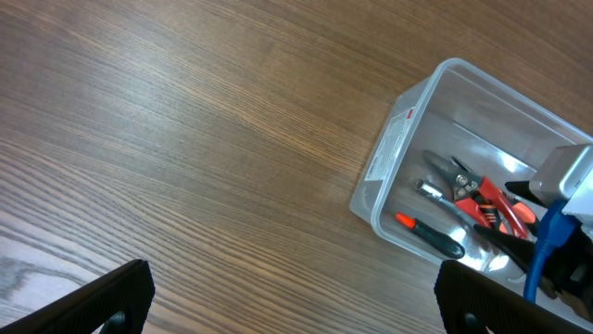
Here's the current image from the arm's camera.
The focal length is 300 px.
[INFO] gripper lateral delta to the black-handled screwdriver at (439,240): Right by 17.3cm.
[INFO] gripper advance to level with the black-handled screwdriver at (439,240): 21.6cm.
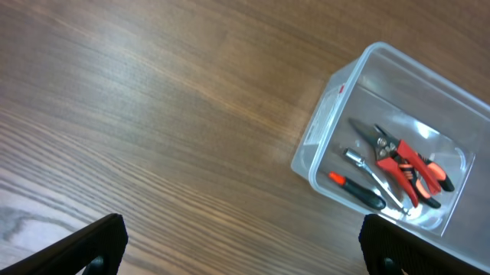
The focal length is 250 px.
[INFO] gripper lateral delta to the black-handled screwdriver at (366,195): Right by 17.8cm.
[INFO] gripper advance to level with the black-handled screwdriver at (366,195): 21.8cm.
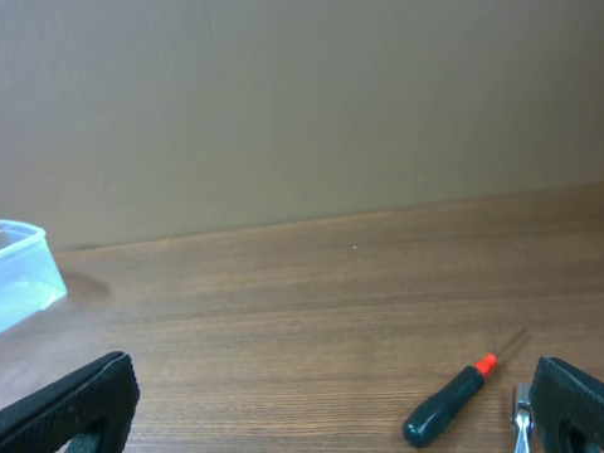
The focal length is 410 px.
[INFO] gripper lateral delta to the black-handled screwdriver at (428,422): Right by 6.3cm.
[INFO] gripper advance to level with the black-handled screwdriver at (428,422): 12.1cm.
